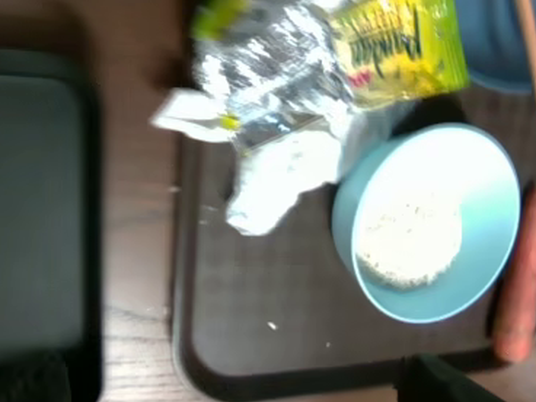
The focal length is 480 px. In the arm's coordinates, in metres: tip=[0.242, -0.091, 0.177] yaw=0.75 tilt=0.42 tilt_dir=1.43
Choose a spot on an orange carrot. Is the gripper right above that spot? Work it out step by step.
Orange carrot: at (520, 283)
Spot straight below the gripper: (123, 206)
Error right in the picture: about 0.286 m
Error up in the picture: about -0.068 m
Picture right, in the arm's axes = (cos(yaw), sin(yaw)) = (cos(0.75), sin(0.75)) = (0.732, 0.682)
Picture up, in the arm's axes = (-sin(yaw), cos(yaw)) = (-0.682, 0.732)
Move = error right * picture right + error up * picture up = 0.286 * (0.732, 0.682) + (-0.068) * (-0.682, 0.732) = (0.256, 0.145) m
Goal = tip + move = (0.242, -0.091) + (0.256, 0.145) = (0.498, 0.054) m
Length of the move = sqrt(0.256^2 + 0.145^2) = 0.294 m
Lined up (within 0.02 m)? 0.294 >= 0.02, so no
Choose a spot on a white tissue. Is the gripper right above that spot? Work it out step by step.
White tissue: at (276, 187)
Spot straight below the gripper: (123, 206)
Error right in the picture: about 0.084 m
Error up in the picture: about 0.011 m
Picture right, in the arm's axes = (cos(yaw), sin(yaw)) = (cos(0.75), sin(0.75)) = (0.732, 0.682)
Picture up, in the arm's axes = (-sin(yaw), cos(yaw)) = (-0.682, 0.732)
Move = error right * picture right + error up * picture up = 0.084 * (0.732, 0.682) + 0.011 * (-0.682, 0.732) = (0.054, 0.065) m
Goal = tip + move = (0.242, -0.091) + (0.054, 0.065) = (0.296, -0.026) m
Length of the move = sqrt(0.054^2 + 0.065^2) = 0.085 m
Lined up (within 0.02 m)? 0.085 >= 0.02, so no
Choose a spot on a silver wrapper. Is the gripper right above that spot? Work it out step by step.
Silver wrapper: at (289, 35)
Spot straight below the gripper: (123, 206)
Error right in the picture: about 0.077 m
Error up in the picture: about 0.090 m
Picture right, in the arm's axes = (cos(yaw), sin(yaw)) = (cos(0.75), sin(0.75)) = (0.732, 0.682)
Picture up, in the arm's axes = (-sin(yaw), cos(yaw)) = (-0.682, 0.732)
Move = error right * picture right + error up * picture up = 0.077 * (0.732, 0.682) + 0.090 * (-0.682, 0.732) = (-0.005, 0.118) m
Goal = tip + move = (0.242, -0.091) + (-0.005, 0.118) = (0.237, 0.027) m
Length of the move = sqrt((-0.005)^2 + 0.118^2) = 0.118 m
Lined up (within 0.02 m)? 0.118 >= 0.02, so no
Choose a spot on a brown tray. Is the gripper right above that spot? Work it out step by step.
Brown tray: at (258, 310)
Spot straight below the gripper: (123, 206)
Error right in the picture: about 0.084 m
Error up in the picture: about -0.073 m
Picture right, in the arm's axes = (cos(yaw), sin(yaw)) = (cos(0.75), sin(0.75)) = (0.732, 0.682)
Picture up, in the arm's axes = (-sin(yaw), cos(yaw)) = (-0.682, 0.732)
Move = error right * picture right + error up * picture up = 0.084 * (0.732, 0.682) + (-0.073) * (-0.682, 0.732) = (0.111, 0.004) m
Goal = tip + move = (0.242, -0.091) + (0.111, 0.004) = (0.353, -0.087) m
Length of the move = sqrt(0.111^2 + 0.004^2) = 0.111 m
Lined up (within 0.02 m)? 0.111 >= 0.02, so no
